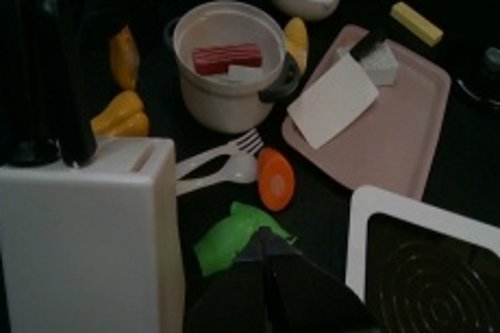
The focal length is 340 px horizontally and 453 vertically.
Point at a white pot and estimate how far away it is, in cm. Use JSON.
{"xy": [227, 107], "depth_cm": 30.0}
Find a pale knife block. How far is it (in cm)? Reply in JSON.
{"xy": [94, 281], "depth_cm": 14.2}
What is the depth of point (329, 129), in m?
0.33
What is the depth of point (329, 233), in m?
0.28
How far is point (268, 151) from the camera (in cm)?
29.2
